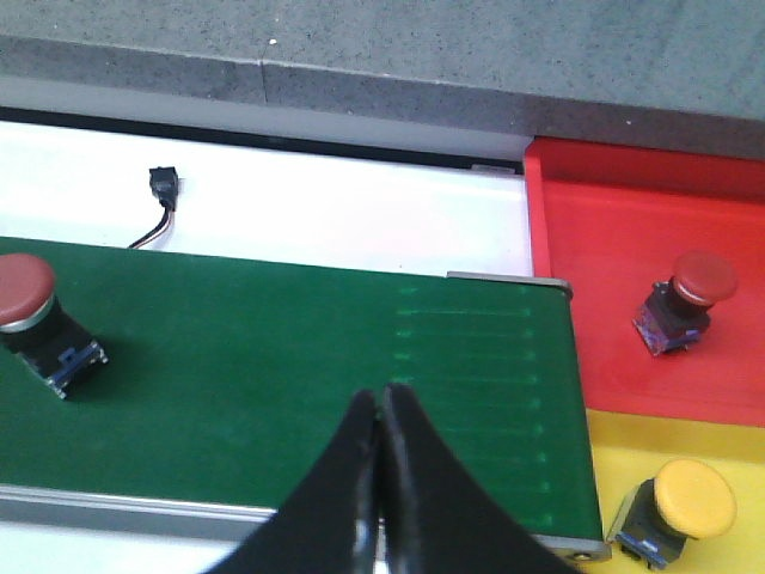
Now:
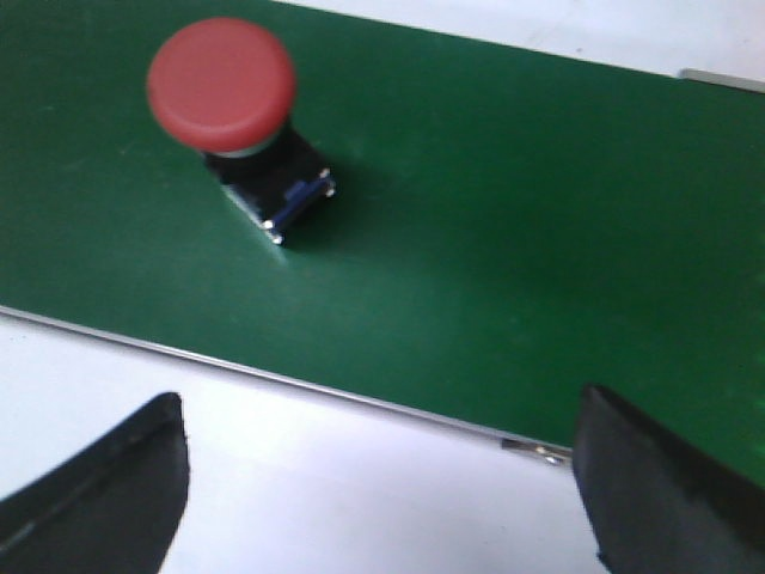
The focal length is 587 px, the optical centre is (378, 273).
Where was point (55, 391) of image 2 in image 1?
out of view
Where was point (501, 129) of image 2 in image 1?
[336, 318]
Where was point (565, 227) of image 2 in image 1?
[384, 375]
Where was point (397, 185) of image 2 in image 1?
[268, 361]
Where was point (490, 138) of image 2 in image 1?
[329, 324]
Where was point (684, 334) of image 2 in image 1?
[467, 435]
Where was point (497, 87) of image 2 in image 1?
[332, 293]
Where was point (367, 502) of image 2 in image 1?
out of view
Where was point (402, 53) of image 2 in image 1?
[267, 278]
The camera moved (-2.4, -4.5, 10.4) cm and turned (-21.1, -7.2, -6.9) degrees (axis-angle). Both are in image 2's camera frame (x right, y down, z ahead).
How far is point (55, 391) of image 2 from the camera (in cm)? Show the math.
Match in image 1: out of view, so can't triangulate
Depth ≈ 27.3 cm
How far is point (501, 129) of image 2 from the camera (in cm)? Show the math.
Match in image 1: (336, 318)
Lens distortion: small
Corrected for the turn = (336, 318) rotated by (21.1, 7.2, 6.9) degrees = (419, 96)
Disparity in x = 419 − 501 = -82 px
Pixels from centre = 419 − 378 = 41 px
Depth = (focal length × move right − pixels from centre × move ahead) / disparity = (587 × (-2.4) − 41 × 10.4) / (-82) = (-1408.8 − 426.4) / (-82) = -1835.2 / (-82) = 22.4 cm
